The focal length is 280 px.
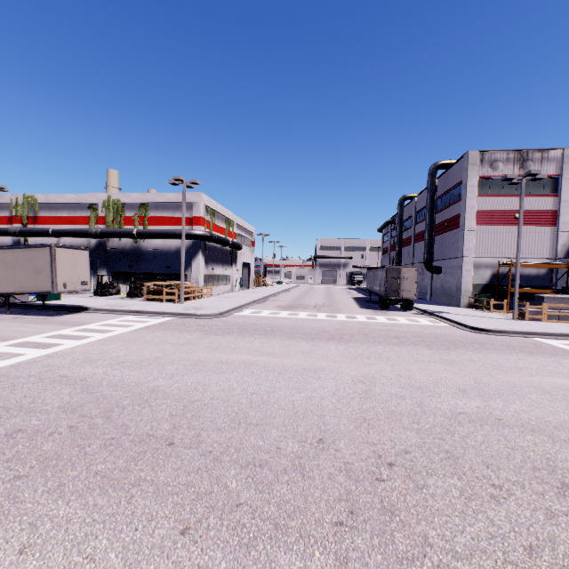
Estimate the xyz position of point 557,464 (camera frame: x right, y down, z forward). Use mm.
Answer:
(4463, 2939, 4645)

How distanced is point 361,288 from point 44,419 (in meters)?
65.0

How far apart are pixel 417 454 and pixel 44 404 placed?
7503 millimetres

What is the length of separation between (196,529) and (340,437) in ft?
9.23

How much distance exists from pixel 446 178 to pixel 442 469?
35.3 metres

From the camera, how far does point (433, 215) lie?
3250 cm

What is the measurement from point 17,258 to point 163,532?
1990cm

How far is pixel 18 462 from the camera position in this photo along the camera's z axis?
14.0ft

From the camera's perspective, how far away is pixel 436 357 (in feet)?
35.1

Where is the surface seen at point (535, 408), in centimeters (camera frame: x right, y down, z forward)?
(590, 291, 668)

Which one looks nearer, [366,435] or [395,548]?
[395,548]

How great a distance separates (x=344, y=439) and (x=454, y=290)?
1146 inches

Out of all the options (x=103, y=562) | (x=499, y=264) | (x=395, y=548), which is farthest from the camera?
(x=499, y=264)

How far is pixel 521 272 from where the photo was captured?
26.8 m

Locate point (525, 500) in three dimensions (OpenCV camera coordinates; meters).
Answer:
(3.28, 2.93, 3.87)

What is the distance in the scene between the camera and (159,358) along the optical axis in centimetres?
952

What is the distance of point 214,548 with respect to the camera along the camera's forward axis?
304 centimetres

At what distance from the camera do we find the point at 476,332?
1594 cm

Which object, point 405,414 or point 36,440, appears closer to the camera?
point 36,440

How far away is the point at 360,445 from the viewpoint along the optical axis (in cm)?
498

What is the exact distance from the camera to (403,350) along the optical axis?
11594mm

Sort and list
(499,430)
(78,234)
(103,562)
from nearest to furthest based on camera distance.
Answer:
(103,562)
(499,430)
(78,234)

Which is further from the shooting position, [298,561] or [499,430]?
[499,430]
